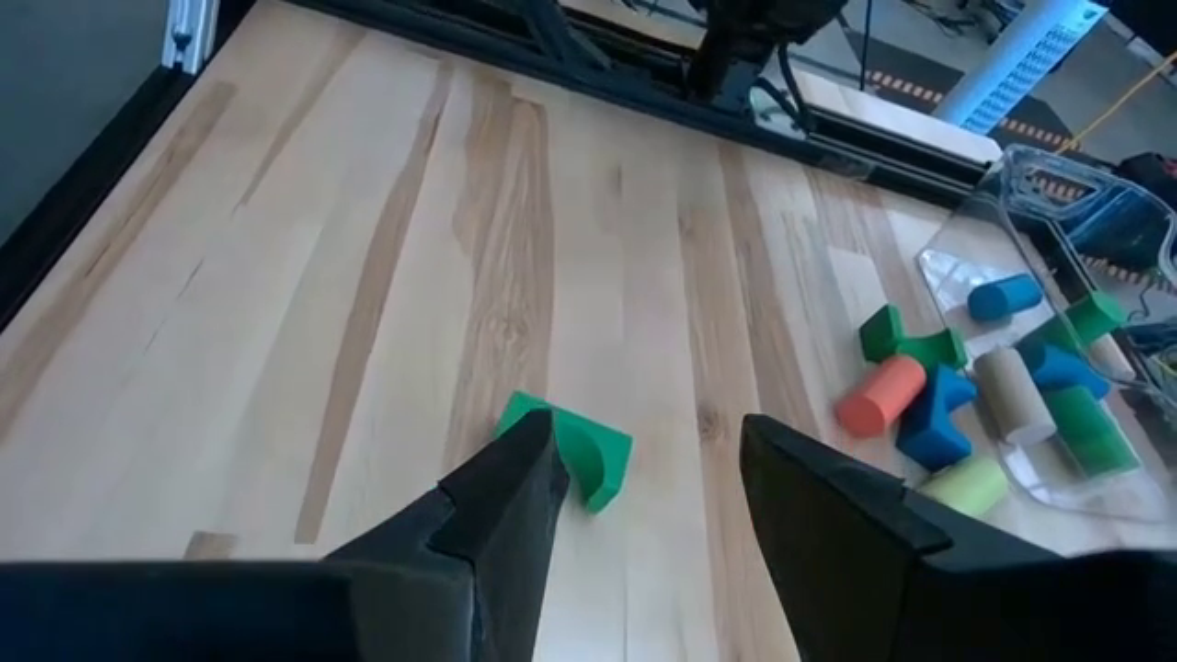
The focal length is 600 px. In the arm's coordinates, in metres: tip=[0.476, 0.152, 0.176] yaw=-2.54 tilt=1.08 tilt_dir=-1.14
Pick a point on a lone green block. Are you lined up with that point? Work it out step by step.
Lone green block: pixel (571, 453)
Spot straight below the gripper: (497, 650)
Offset right in the image ≈ 0.023 m
Offset up in the image ≈ 0.083 m
Image right, in the arm's axes = (cos(yaw), sin(yaw)) = (cos(-2.54), sin(-2.54)) = (-0.824, -0.566)
Image up, in the arm's axes = (-sin(yaw), cos(yaw)) = (0.566, -0.824)
Move = offset right × image right + offset up × image up = 0.023 × (-0.824, -0.566) + 0.083 × (0.566, -0.824) = (0.028, -0.081) m
New position = tip + move = (0.476, 0.152) + (0.028, -0.081) = (0.504, 0.071) m
Distance to move = √(0.028² + (-0.081)²) = 0.086 m
Lined up (within 0.02 m)? 0.086 ≥ 0.02, so no
